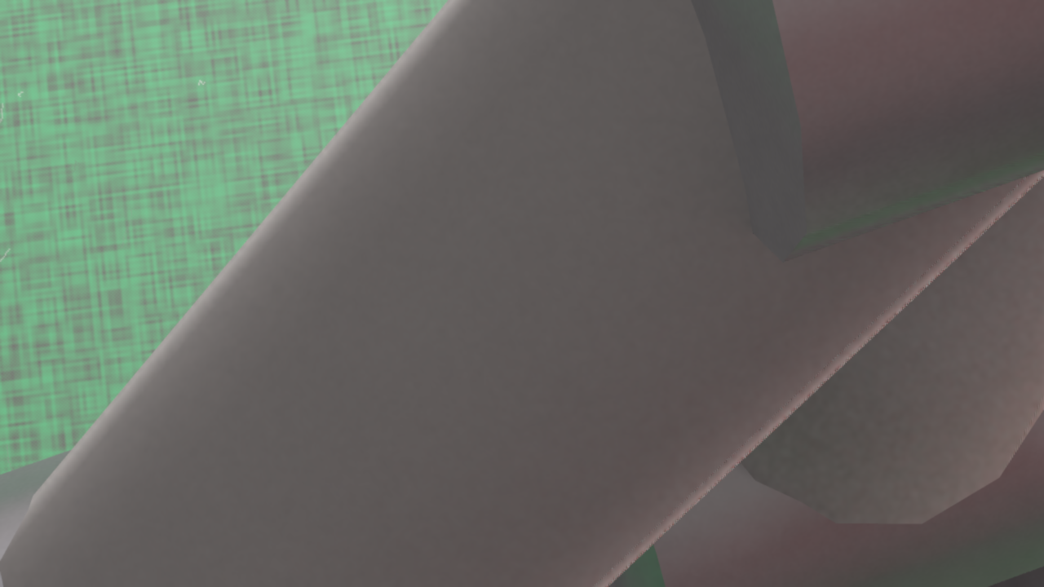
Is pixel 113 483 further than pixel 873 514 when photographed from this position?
No

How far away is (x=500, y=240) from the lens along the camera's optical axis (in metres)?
0.489

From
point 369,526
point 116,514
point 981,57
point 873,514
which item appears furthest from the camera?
point 873,514

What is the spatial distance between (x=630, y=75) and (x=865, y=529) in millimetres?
249

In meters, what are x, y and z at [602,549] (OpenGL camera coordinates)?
(0.012, -0.037, -0.530)

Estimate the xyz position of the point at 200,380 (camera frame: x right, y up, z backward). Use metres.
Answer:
(-0.048, -0.013, -0.543)

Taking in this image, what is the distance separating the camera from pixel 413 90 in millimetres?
505

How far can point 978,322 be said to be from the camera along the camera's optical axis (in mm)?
571

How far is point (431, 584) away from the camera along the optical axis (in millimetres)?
530

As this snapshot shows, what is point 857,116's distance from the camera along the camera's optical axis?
421 millimetres

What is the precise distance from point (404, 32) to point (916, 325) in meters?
0.323

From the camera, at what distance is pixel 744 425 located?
1.671 feet

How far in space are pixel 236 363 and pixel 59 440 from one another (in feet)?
1.026

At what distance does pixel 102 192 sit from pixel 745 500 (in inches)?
9.00

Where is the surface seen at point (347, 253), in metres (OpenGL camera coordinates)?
(-0.024, 0.006, -0.511)

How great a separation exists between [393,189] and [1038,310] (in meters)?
0.122

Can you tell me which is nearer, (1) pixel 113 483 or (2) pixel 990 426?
(1) pixel 113 483

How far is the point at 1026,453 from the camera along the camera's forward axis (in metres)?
0.701

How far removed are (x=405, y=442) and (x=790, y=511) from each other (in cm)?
19.3

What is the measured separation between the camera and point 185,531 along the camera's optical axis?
0.545 meters

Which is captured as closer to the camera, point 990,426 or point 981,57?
point 981,57

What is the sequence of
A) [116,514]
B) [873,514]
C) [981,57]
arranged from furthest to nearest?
1. [873,514]
2. [116,514]
3. [981,57]

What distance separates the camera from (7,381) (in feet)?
2.769
